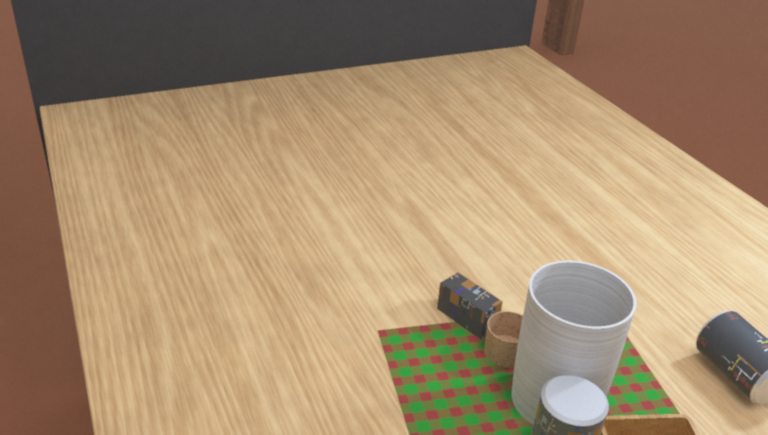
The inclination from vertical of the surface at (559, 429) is 0°.
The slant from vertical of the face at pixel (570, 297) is 1°.
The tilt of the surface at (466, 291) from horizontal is 0°.
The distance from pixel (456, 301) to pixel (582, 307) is 18.7cm.
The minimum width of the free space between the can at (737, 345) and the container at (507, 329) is 22.7cm.
